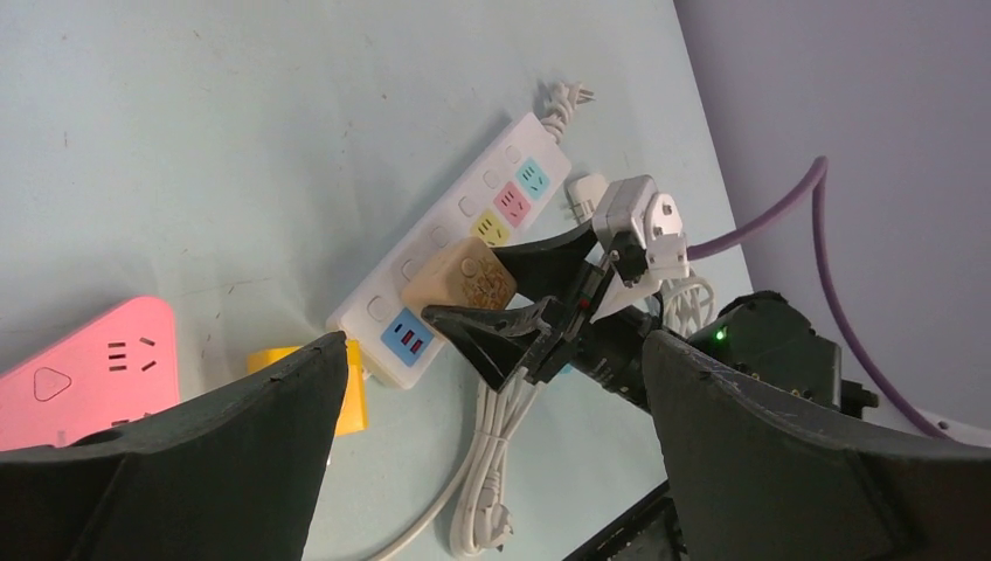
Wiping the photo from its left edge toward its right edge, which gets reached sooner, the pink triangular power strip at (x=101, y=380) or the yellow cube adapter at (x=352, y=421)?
The pink triangular power strip.

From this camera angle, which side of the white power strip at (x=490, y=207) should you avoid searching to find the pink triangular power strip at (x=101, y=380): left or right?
Right.

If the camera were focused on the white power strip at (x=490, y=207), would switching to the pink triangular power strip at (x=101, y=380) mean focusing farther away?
No.

